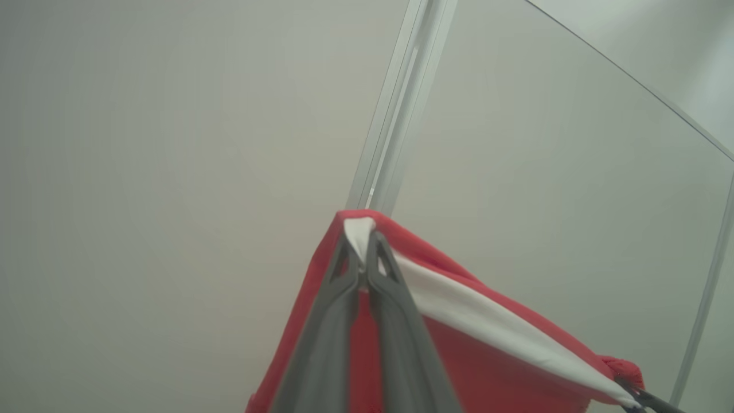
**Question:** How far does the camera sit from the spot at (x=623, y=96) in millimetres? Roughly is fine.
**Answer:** 565 mm

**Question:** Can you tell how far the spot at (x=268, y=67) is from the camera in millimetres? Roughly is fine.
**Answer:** 391 mm

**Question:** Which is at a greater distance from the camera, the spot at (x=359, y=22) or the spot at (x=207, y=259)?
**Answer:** The spot at (x=359, y=22)

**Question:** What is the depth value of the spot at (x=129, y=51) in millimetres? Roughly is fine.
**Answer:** 344 mm

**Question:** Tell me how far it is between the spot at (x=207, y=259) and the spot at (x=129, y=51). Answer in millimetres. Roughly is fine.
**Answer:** 283 mm

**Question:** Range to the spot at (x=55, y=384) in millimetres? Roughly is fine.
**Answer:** 286 mm

